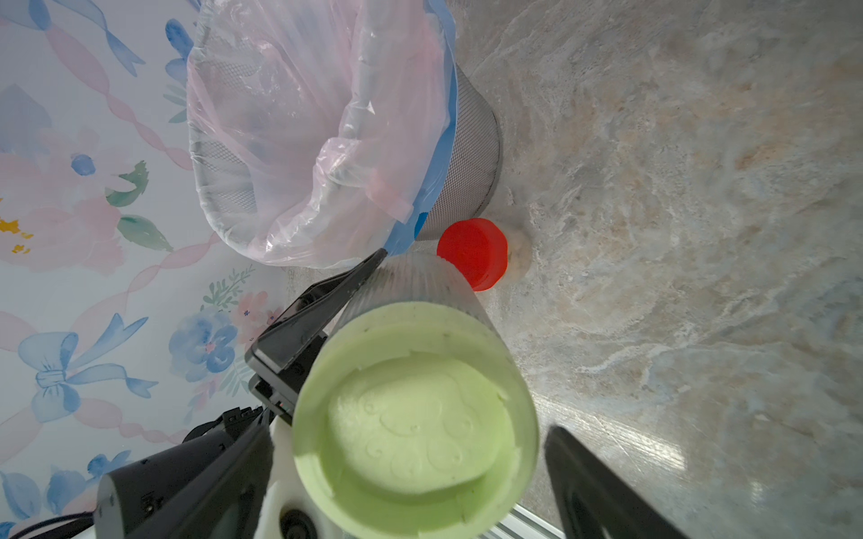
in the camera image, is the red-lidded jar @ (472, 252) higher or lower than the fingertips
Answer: higher
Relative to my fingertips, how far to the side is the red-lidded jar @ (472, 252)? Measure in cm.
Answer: 5.7 cm right
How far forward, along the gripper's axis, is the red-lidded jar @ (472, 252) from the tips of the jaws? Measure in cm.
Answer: 21.5 cm
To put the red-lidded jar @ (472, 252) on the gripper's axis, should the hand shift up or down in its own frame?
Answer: down
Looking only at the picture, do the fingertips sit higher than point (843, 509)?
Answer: yes
